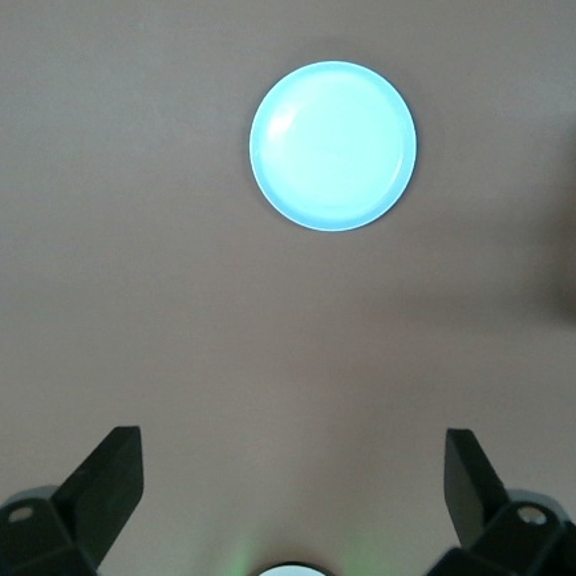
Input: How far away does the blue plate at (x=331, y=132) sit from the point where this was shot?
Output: ~0.579 m.
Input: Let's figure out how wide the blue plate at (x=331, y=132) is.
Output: ~0.185 m.
